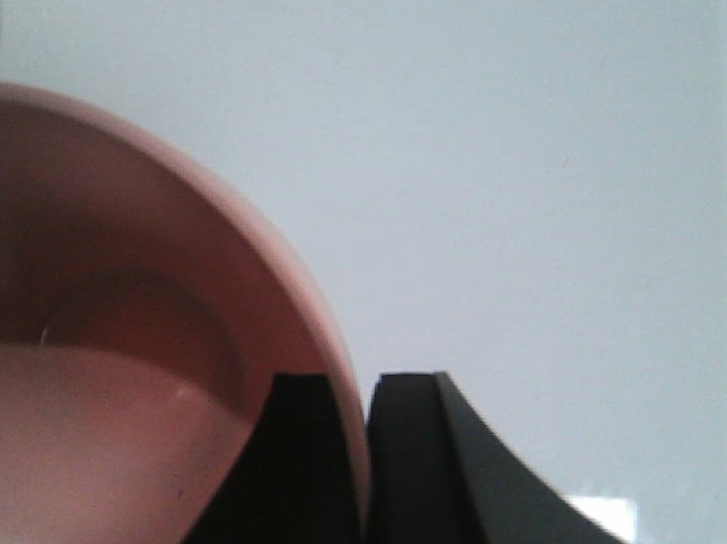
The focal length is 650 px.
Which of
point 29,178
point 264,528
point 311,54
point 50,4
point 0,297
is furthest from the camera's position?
point 311,54

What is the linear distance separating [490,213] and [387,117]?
8.8 centimetres

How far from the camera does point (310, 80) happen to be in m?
0.36

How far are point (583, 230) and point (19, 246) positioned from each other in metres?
0.36

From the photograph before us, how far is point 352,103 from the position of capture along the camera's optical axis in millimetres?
370

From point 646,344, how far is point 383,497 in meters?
0.41

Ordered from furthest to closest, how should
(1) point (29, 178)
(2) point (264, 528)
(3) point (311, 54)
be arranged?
(3) point (311, 54) > (1) point (29, 178) > (2) point (264, 528)

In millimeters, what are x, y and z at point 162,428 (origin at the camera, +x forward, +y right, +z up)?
(168, -51, -40)

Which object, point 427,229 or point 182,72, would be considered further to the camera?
point 427,229

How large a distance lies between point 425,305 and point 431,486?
0.29 meters

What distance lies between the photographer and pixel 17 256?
0.505 ft

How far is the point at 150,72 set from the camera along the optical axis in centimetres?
32.4

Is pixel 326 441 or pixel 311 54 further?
pixel 311 54

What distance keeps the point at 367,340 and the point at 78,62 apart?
0.667 ft

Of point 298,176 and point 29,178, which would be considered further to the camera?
point 298,176

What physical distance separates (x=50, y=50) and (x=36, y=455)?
21.6 centimetres

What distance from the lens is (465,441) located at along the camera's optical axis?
0.294ft

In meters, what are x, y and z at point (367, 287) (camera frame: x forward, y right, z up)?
(0.364, 0.002, -0.009)

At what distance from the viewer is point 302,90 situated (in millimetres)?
357

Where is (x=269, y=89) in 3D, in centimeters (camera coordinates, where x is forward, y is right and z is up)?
(35.0, -5.1, 9.9)

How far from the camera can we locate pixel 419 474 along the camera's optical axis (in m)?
0.09

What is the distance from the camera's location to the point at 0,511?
0.16 m

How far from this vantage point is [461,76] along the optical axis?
0.40m
